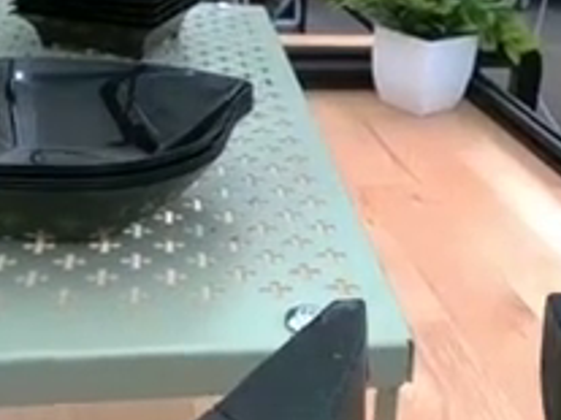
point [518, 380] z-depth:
0.42 metres
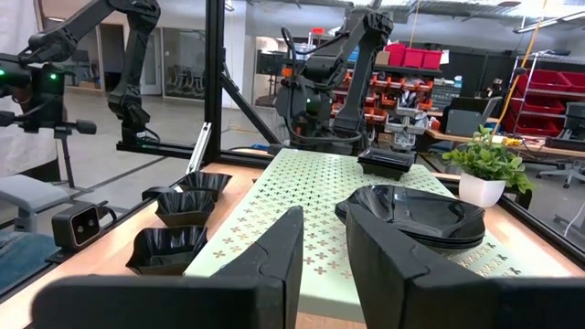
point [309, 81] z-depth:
0.55 metres
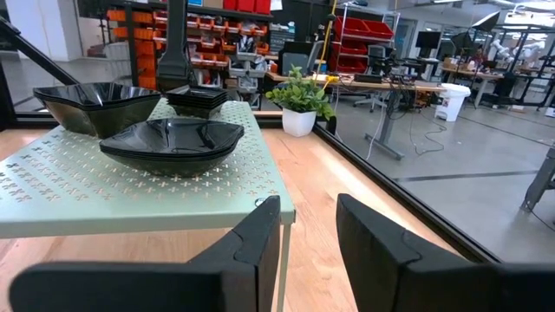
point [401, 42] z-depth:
4.50 metres
